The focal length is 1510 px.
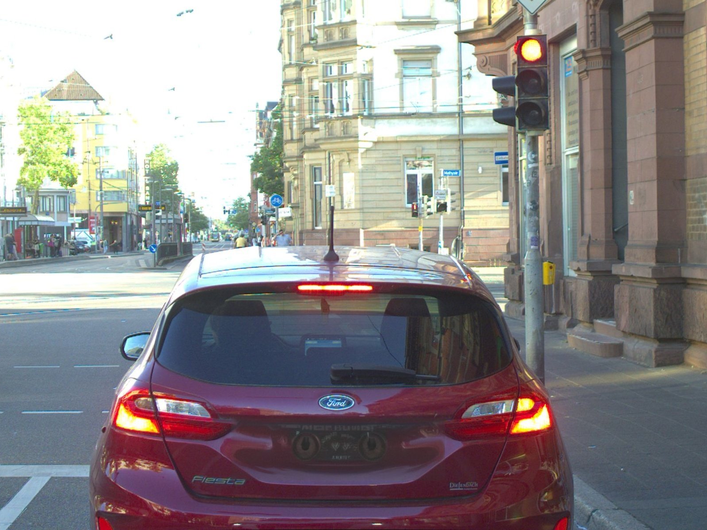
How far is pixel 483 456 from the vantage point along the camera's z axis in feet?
16.1

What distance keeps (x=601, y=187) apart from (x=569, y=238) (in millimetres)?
2185

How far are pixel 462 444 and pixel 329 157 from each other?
2572 inches

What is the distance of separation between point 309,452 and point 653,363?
11.1 meters

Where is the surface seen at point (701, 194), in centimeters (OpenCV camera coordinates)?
(348, -70, 1519)

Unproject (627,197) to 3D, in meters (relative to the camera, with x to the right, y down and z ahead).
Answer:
(3.26, -0.80, 18.07)

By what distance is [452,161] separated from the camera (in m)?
63.3

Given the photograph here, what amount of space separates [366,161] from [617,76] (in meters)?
45.9

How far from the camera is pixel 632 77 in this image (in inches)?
710

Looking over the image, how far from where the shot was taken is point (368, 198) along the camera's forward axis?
63619 mm

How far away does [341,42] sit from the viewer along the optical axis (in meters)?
63.9

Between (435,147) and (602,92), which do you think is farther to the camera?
(435,147)

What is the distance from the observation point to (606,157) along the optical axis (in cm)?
1818

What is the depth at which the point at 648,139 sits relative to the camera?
52.6 ft

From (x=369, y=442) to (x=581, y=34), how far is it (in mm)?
15209

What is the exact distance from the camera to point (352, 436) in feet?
16.0

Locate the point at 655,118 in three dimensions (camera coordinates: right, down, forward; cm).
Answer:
(312, -150, 1569)

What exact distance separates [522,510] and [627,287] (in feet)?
43.6

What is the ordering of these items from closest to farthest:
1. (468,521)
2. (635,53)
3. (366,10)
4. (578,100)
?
(468,521) → (635,53) → (578,100) → (366,10)

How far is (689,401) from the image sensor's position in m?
12.9

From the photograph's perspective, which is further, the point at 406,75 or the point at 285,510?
the point at 406,75

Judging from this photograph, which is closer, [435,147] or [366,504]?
[366,504]

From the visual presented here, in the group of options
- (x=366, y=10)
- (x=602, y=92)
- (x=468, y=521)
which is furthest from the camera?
(x=366, y=10)
